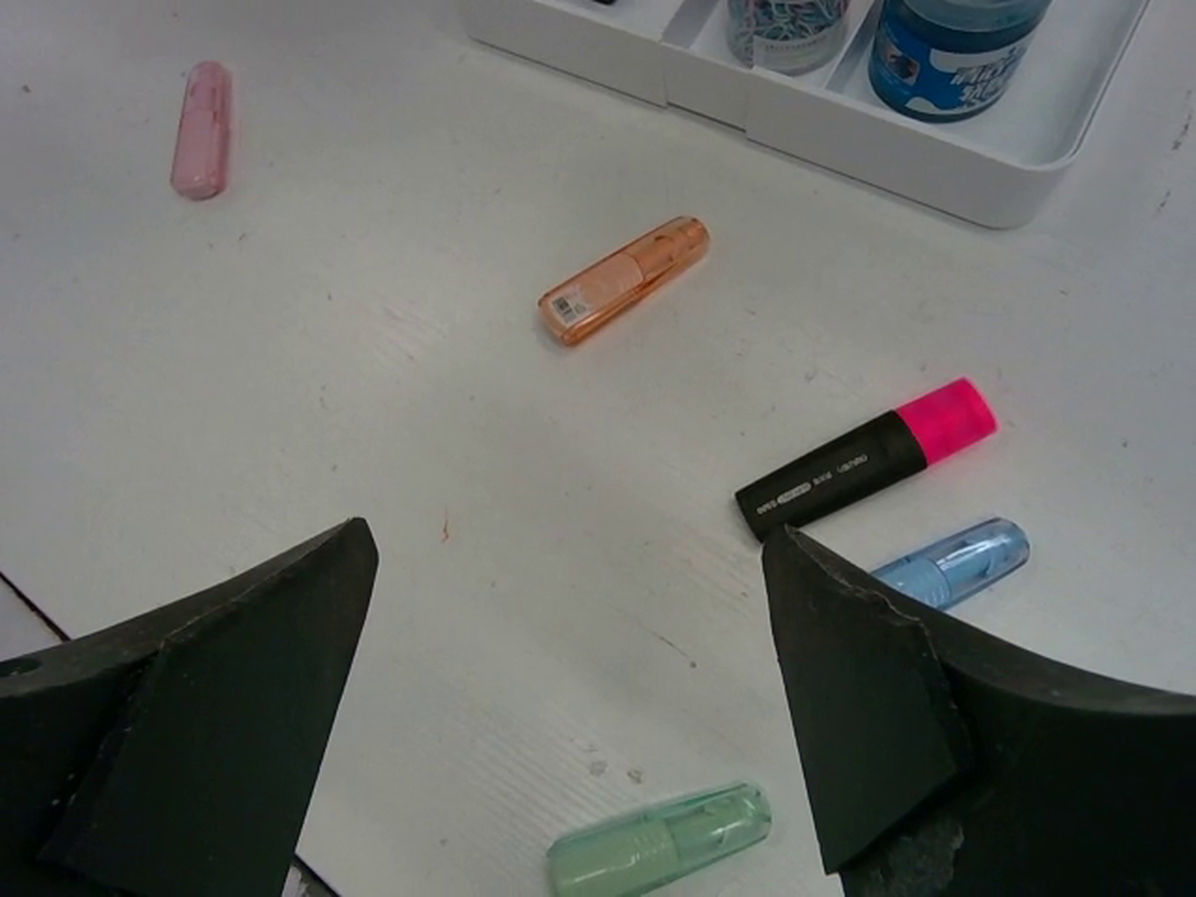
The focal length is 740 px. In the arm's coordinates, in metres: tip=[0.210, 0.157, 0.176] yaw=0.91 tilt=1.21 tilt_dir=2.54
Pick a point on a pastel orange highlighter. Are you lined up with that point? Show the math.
Pastel orange highlighter: pixel (580, 307)
Where the gripper would land if it went straight down: (645, 620)
Error right in the image ~ -0.026 m
Error up in the image ~ 0.136 m
Image right, in the arm's axes = (cos(yaw), sin(yaw)) = (cos(0.91), sin(0.91)) = (0.614, 0.790)
Image up, in the arm's axes = (-sin(yaw), cos(yaw)) = (-0.790, 0.614)
Move = error right * image right + error up * image up = -0.026 * (0.614, 0.790) + 0.136 * (-0.790, 0.614) = (-0.123, 0.063) m
New position = tip + move = (0.210, 0.157) + (-0.123, 0.063) = (0.087, 0.220) m
Length of the move = sqrt((-0.123)**2 + 0.063**2) = 0.138 m
Lined up (within 0.02 m)? 0.138 >= 0.02, so no
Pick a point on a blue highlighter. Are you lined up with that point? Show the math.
Blue highlighter: pixel (961, 565)
Where the gripper would land if it went straight down: (645, 620)
Error right in the image ~ 0.121 m
Error up in the image ~ 0.018 m
Image right, in the arm's axes = (cos(yaw), sin(yaw)) = (cos(0.91), sin(0.91)) = (0.614, 0.790)
Image up, in the arm's axes = (-sin(yaw), cos(yaw)) = (-0.790, 0.614)
Move = error right * image right + error up * image up = 0.121 * (0.614, 0.790) + 0.018 * (-0.790, 0.614) = (0.060, 0.107) m
New position = tip + move = (0.210, 0.157) + (0.060, 0.107) = (0.270, 0.264) m
Length of the move = sqrt(0.060**2 + 0.107**2) = 0.123 m
Lined up (within 0.02 m)? 0.123 >= 0.02, so no
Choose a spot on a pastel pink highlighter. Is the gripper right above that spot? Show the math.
Pastel pink highlighter: pixel (206, 126)
Where the gripper would land if it went straight down: (645, 620)
Error right in the image ~ -0.234 m
Error up in the image ~ 0.262 m
Image right, in the arm's axes = (cos(yaw), sin(yaw)) = (cos(0.91), sin(0.91)) = (0.614, 0.790)
Image up, in the arm's axes = (-sin(yaw), cos(yaw)) = (-0.790, 0.614)
Move = error right * image right + error up * image up = -0.234 * (0.614, 0.790) + 0.262 * (-0.790, 0.614) = (-0.351, -0.024) m
New position = tip + move = (0.210, 0.157) + (-0.351, -0.024) = (-0.141, 0.133) m
Length of the move = sqrt((-0.351)**2 + (-0.024)**2) = 0.352 m
Lined up (within 0.02 m)? 0.352 >= 0.02, so no
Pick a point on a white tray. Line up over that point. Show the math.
White tray: pixel (985, 169)
Where the gripper would land if it went straight down: (645, 620)
Error right in the image ~ 0.144 m
Error up in the image ~ 0.173 m
Image right, in the arm's axes = (cos(yaw), sin(yaw)) = (cos(0.91), sin(0.91)) = (0.614, 0.790)
Image up, in the arm's axes = (-sin(yaw), cos(yaw)) = (-0.790, 0.614)
Move = error right * image right + error up * image up = 0.144 * (0.614, 0.790) + 0.173 * (-0.790, 0.614) = (-0.048, 0.220) m
New position = tip + move = (0.210, 0.157) + (-0.048, 0.220) = (0.162, 0.377) m
Length of the move = sqrt((-0.048)**2 + 0.220**2) = 0.225 m
Lined up before moving (within 0.02 m)? 0.225 >= 0.02, so no
